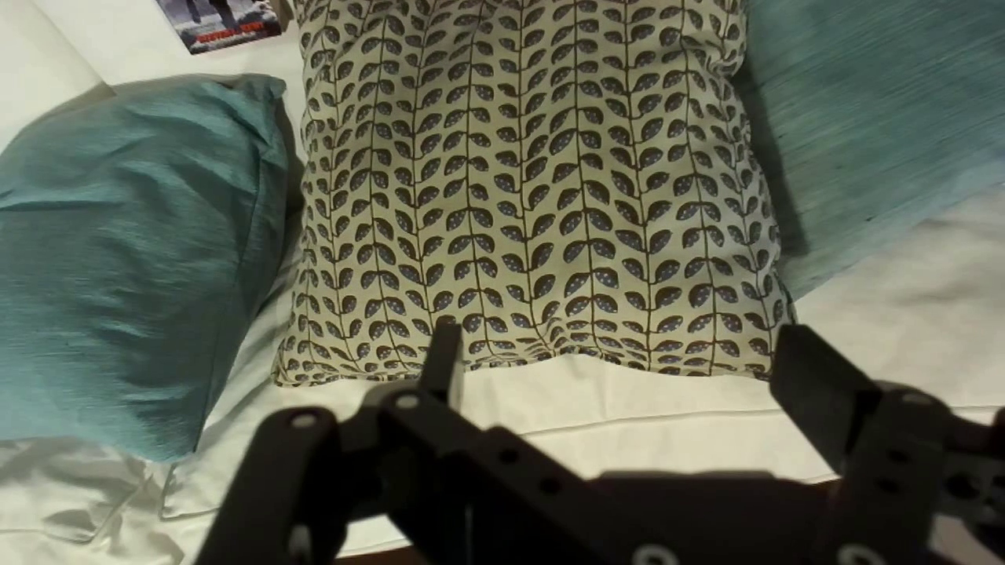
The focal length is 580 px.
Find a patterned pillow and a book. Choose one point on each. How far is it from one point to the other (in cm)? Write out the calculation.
Patterned pillow: at (535, 193), depth: about 42.0 cm
Book: at (214, 24), depth: about 58.2 cm
Gap in the image plane: about 37.2 cm
Depth gap = 58.2 - 42.0 = 16.2 cm
Total distance = sqrt(gap in the image plane^2 + depth gap^2) = sqrt(37.2^2 + 16.2^2) = 40.6 cm
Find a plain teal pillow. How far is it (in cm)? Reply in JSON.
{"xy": [144, 175], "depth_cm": 58.8}
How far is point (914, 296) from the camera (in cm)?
53.6
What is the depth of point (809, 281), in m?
0.523
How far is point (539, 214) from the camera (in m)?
0.417
